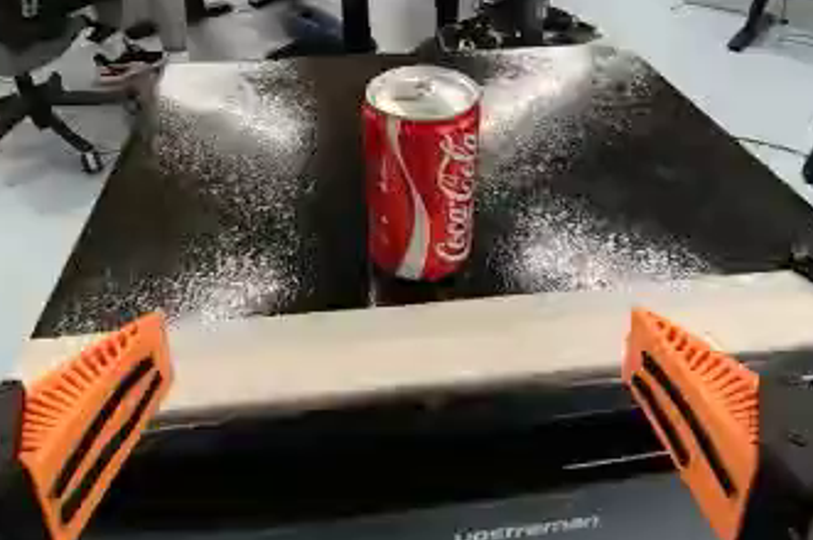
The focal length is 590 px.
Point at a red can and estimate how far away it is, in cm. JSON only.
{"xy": [421, 177], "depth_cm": 27.5}
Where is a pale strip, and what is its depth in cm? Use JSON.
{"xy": [450, 347], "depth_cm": 27.5}
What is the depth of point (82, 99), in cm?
200.6
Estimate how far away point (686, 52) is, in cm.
271.7
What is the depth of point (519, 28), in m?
2.375
